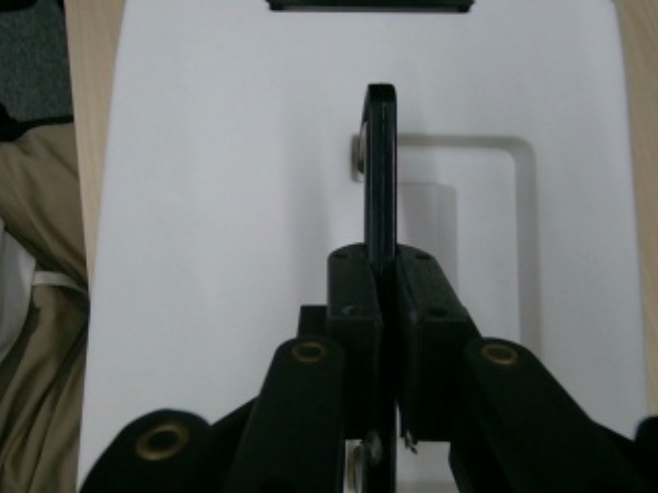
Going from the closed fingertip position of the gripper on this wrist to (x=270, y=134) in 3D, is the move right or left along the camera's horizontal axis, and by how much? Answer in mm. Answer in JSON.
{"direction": "left", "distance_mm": 28}

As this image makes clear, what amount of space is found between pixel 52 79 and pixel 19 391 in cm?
90.7

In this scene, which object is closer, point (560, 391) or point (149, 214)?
point (560, 391)

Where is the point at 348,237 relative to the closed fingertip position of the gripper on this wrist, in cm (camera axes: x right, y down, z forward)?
(-0.4, -1.1, 2.4)

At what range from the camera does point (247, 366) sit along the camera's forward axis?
0.444ft

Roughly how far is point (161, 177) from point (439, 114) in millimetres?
89

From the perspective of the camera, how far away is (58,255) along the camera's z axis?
0.430 meters

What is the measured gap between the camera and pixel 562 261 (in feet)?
0.435

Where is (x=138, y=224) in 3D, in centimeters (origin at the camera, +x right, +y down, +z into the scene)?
(-5.9, -0.7, 13.9)

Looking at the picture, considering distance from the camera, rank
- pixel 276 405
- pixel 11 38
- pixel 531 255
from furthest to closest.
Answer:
pixel 11 38 → pixel 531 255 → pixel 276 405

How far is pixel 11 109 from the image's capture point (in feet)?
3.377

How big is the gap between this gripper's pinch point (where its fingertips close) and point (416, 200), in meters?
0.037

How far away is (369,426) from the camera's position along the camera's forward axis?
0.257 ft

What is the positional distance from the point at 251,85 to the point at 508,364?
0.373 feet

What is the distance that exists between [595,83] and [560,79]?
0.036 feet

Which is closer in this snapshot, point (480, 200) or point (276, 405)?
point (276, 405)

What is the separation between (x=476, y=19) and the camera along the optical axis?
5.50 inches

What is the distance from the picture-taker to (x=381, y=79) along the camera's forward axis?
139 millimetres

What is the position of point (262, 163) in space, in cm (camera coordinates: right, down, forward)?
(-2.1, -2.6, 14.0)

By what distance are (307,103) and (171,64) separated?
46mm

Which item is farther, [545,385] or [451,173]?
[451,173]

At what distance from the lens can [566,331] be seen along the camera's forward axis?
0.131 meters

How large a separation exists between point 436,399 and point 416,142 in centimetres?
8.6

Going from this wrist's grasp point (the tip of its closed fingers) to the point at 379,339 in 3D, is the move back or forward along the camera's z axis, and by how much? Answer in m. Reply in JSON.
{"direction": "back", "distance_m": 0.036}

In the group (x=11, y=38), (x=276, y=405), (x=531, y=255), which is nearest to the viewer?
(x=276, y=405)

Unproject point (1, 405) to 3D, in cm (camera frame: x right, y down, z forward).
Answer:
(-29.0, 14.1, 39.2)

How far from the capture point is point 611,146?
13.5cm
